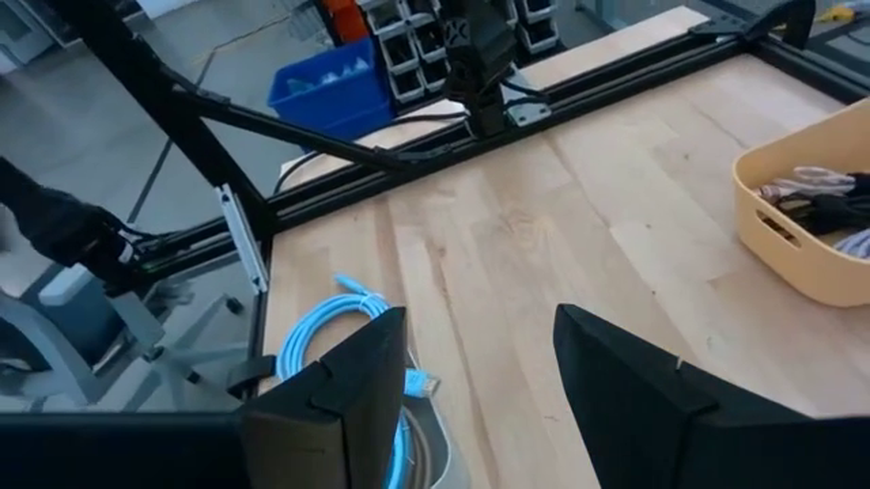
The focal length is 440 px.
The yellow bin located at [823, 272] is positioned to the gripper's right.
The remaining forward travel before the fingers are even with the yellow bin is 207 mm.
